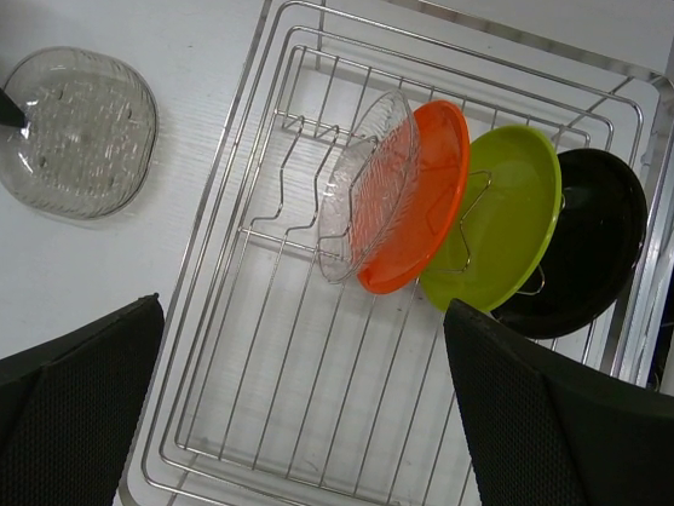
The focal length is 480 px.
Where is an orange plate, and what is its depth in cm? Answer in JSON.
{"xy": [425, 216], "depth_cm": 31.7}
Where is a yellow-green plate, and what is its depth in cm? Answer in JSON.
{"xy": [508, 225], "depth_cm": 33.2}
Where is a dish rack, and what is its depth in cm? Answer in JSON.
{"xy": [304, 412], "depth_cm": 42.8}
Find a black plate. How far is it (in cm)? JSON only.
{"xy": [592, 256], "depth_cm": 32.3}
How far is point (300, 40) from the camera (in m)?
0.44
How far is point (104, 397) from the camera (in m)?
0.11
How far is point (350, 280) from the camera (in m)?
0.43
